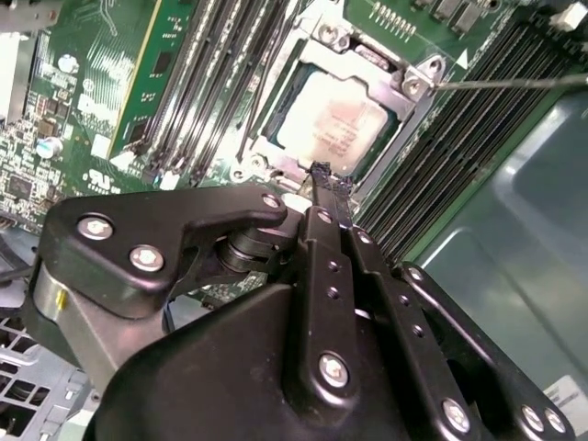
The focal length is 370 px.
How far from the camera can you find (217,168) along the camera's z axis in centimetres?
19.3

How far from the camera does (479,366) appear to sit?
0.307 feet

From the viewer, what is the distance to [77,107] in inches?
6.99

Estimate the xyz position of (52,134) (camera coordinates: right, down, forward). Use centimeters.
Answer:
(-12.2, -4.3, 18.3)

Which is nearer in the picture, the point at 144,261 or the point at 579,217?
the point at 144,261

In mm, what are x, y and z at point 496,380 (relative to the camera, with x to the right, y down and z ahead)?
(49, 39, 87)

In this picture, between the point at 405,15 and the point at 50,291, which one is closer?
the point at 50,291

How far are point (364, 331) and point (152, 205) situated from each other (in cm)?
5.8

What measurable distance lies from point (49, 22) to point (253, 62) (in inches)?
3.12

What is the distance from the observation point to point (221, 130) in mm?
181

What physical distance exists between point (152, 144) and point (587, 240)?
0.193 m

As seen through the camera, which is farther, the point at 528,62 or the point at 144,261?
the point at 528,62

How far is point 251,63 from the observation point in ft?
0.543

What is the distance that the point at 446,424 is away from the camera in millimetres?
62

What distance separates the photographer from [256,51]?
0.536ft

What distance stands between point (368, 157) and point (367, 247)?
77mm

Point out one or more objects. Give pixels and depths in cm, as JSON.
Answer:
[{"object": "thin grey metal cpu cover", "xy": [367, 57], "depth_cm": 16.1}, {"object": "small silvery-beige square cpu", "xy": [335, 124], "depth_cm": 17.4}]

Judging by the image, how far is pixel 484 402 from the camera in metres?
0.087
